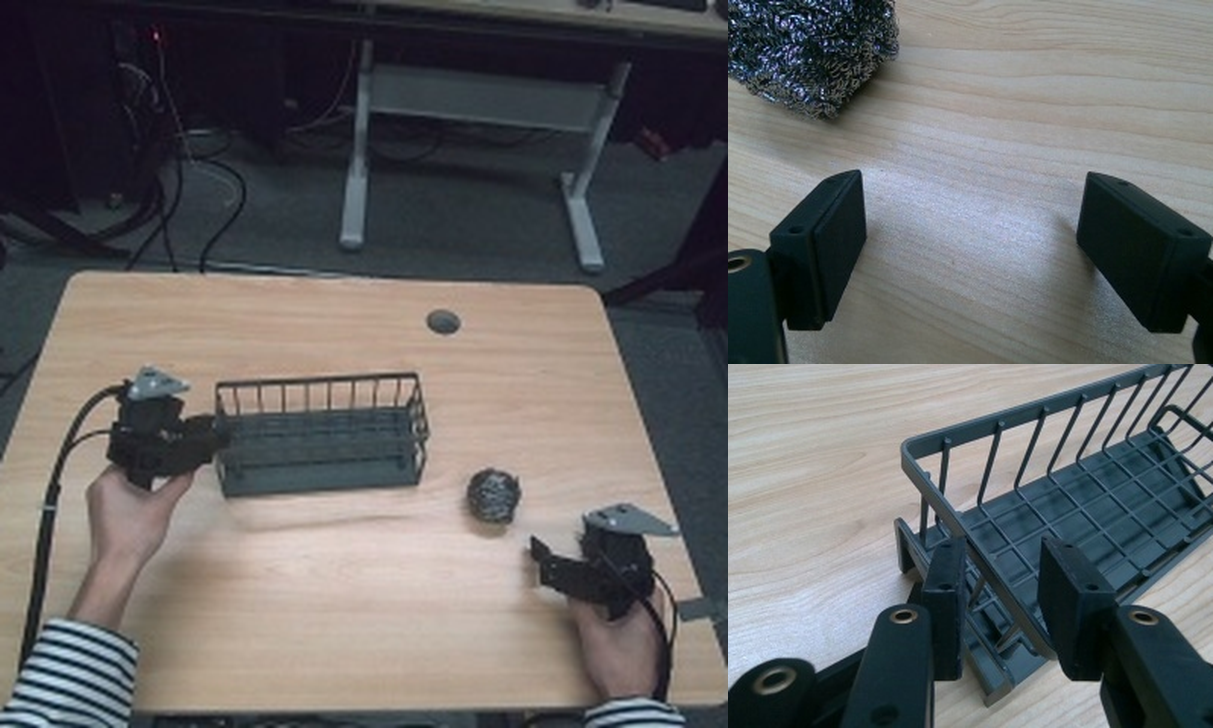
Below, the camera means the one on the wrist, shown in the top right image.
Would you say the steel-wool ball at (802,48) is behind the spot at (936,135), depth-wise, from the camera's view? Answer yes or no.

no

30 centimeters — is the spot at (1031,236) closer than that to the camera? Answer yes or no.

yes

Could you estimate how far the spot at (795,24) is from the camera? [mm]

91 millimeters

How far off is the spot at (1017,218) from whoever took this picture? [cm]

10.9 centimeters

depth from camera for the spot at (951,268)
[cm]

9.9 centimeters

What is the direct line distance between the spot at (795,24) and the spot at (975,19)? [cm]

9.0 centimeters

